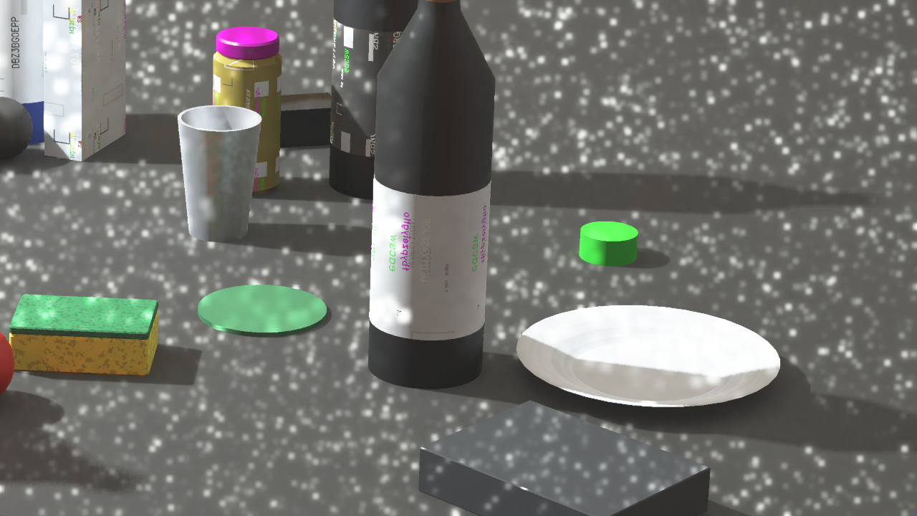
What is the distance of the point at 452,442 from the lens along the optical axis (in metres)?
2.144

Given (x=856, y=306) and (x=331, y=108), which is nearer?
(x=856, y=306)

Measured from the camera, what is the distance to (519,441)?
2.150 meters

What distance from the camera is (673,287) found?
2537mm

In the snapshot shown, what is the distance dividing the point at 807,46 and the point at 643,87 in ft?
0.804

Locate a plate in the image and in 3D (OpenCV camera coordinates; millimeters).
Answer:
(648,355), at (148, 76, 2386)

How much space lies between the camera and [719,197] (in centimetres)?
275.3

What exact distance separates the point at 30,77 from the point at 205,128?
0.255 meters

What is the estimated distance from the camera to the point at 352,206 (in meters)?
2.690

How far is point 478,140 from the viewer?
7.420 feet

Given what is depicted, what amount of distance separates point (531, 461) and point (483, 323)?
9.47 inches

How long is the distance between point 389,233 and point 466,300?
79 mm

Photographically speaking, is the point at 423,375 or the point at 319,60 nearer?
the point at 423,375

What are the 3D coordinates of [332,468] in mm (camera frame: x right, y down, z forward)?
(-90, 149, 2177)

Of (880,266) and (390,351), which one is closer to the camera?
(390,351)

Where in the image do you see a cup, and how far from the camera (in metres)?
(218, 169), 2.564 metres

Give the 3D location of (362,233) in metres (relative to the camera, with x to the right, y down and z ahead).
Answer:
(-0.083, -0.021, 2.629)

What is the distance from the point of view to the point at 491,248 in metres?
2.607

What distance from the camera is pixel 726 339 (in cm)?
240.1
